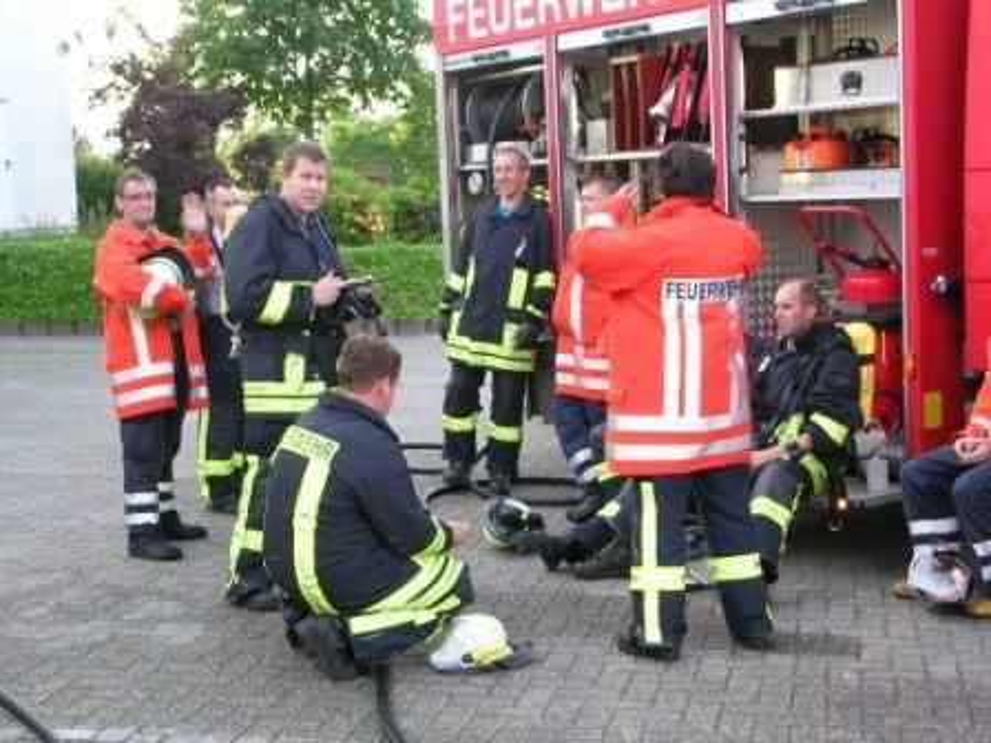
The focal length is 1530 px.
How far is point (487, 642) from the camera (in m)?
5.109
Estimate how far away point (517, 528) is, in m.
6.770
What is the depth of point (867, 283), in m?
6.129
